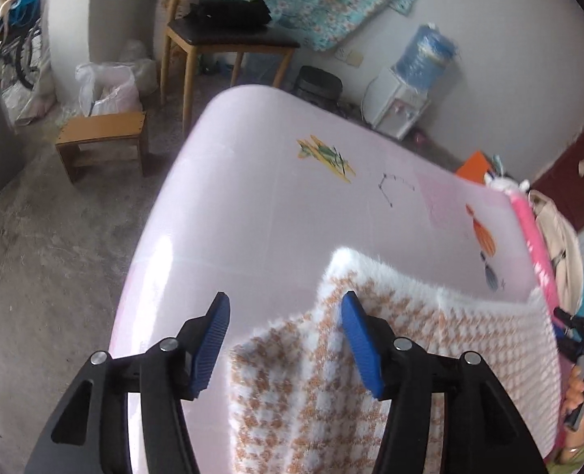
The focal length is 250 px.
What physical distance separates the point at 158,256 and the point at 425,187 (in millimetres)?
346

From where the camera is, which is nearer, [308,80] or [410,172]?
[410,172]

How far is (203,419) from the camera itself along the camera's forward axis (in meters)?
0.10

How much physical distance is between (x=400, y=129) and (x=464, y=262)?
1.36 m

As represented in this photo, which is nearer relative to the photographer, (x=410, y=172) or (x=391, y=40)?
(x=410, y=172)

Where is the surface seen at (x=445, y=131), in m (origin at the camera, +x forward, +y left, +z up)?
(1.511, -1.170, 0.793)

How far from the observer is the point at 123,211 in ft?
2.07

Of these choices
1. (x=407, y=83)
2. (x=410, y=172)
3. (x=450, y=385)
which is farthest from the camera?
(x=407, y=83)

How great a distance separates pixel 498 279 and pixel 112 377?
450mm

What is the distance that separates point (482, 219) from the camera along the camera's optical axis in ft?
1.13

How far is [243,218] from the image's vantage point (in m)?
0.19

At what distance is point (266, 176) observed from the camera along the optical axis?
0.721 feet

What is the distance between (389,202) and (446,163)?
1769 millimetres

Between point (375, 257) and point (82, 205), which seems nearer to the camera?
point (375, 257)

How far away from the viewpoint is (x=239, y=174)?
0.696 ft

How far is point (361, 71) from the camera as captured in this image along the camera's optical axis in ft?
4.07

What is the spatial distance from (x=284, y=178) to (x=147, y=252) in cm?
13.5

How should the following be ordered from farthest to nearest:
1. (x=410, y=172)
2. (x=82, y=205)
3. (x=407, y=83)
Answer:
(x=407, y=83), (x=82, y=205), (x=410, y=172)

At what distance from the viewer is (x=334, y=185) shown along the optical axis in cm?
24.9

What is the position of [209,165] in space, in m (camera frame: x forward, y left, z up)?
(0.207, 0.073, 0.064)

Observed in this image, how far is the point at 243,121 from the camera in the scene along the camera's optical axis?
248 millimetres

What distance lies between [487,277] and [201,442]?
1.281 ft

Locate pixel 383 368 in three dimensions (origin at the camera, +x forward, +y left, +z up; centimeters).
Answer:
(6.9, -3.0, -4.3)
